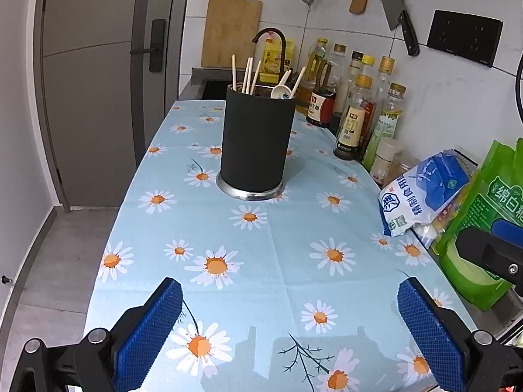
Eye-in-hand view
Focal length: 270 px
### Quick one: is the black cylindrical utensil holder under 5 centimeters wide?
no

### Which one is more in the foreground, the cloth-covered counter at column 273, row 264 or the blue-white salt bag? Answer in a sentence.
The nearer to the camera, of the cloth-covered counter and the blue-white salt bag, is the cloth-covered counter.

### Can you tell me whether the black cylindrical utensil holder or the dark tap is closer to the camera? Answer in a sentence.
Weighing the black cylindrical utensil holder against the dark tap for camera distance, the nearer is the black cylindrical utensil holder.

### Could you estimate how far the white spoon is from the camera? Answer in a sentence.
In camera coordinates, the white spoon has a depth of 40 centimeters.

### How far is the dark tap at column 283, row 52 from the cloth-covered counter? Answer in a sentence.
The 3D distance between the dark tap and the cloth-covered counter comes to 106 centimeters.

